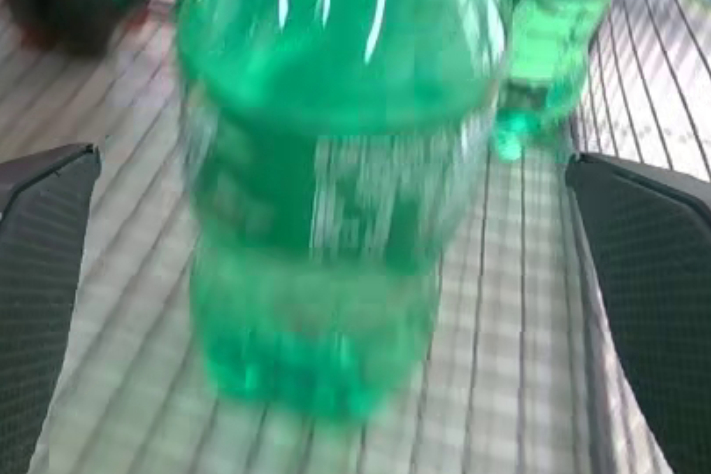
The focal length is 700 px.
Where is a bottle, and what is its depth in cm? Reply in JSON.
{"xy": [341, 25], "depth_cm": 11.1}
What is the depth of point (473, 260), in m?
0.232
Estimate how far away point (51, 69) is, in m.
0.301
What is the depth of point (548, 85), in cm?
25.4
